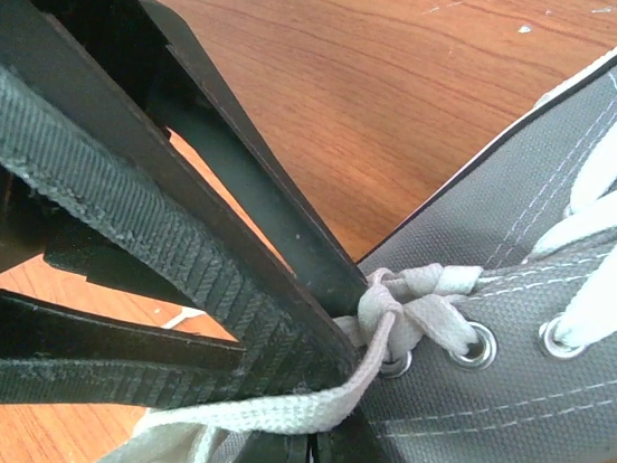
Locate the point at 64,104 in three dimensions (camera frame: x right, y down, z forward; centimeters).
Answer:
(-2.7, -1.4, 4.8)

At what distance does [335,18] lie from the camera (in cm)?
19.8

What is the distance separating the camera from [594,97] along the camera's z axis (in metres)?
0.115

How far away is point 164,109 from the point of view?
0.091 metres

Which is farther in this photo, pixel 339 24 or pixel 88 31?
pixel 339 24

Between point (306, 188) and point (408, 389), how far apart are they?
0.345 ft

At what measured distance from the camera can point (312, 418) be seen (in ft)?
0.220

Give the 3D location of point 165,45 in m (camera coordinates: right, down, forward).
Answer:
(-0.028, -0.037, 0.087)

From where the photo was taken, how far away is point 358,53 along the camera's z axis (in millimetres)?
187

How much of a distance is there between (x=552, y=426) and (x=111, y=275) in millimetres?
99

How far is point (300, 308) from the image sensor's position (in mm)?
64

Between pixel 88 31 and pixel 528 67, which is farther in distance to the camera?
pixel 528 67

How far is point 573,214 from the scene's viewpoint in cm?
10.1

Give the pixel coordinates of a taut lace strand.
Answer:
[285, 414]

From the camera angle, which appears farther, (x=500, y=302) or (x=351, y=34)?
(x=351, y=34)

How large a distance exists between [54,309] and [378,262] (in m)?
0.082

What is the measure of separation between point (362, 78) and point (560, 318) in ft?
0.435

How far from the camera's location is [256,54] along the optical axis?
21.1 centimetres

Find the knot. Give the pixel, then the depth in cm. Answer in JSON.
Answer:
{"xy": [407, 301], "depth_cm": 9.1}
